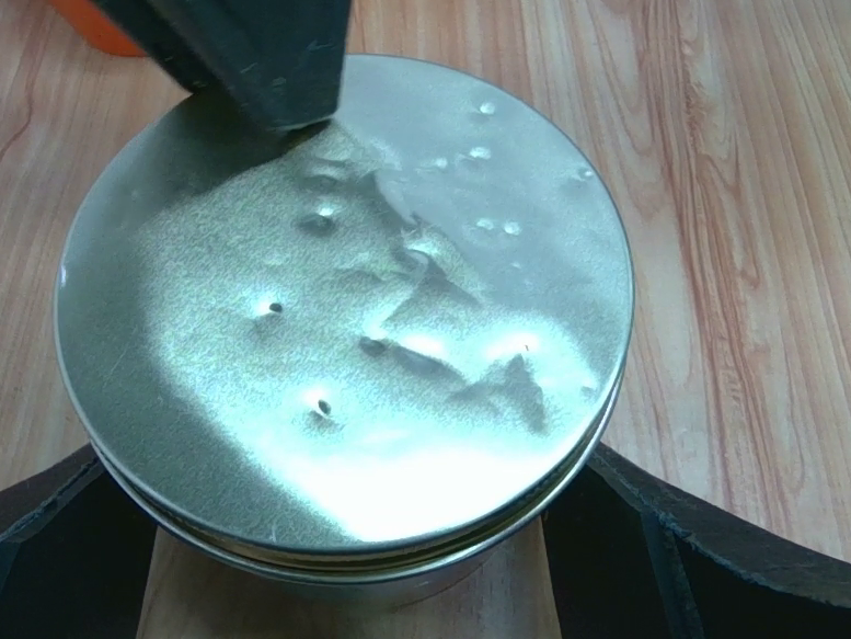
What gripper opening do I need for the lid @ [343, 294]? -> The lid @ [343, 294]: about 3.1 in.
What depth would a depth sensor at the camera report for the lid @ [343, 294]? -> That's 3.8 in.
